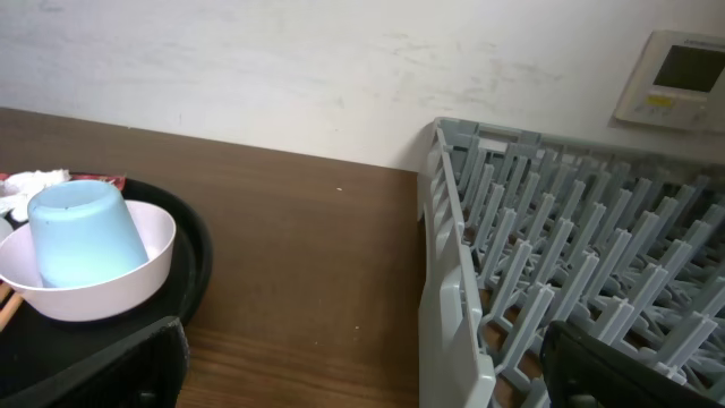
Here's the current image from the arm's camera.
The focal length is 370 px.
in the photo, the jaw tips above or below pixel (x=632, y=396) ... above
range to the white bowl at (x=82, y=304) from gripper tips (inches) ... 10.7
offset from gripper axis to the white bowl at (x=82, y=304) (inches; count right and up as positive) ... [-8.1, -4.3]
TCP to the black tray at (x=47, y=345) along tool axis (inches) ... 4.9
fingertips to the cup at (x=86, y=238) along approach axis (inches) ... 6.2
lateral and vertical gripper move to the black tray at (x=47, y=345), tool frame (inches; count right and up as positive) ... [-9.0, -5.3]
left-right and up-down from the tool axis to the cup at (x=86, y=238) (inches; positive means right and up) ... [-7.8, -2.5]
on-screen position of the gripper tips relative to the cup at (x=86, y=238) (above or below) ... below
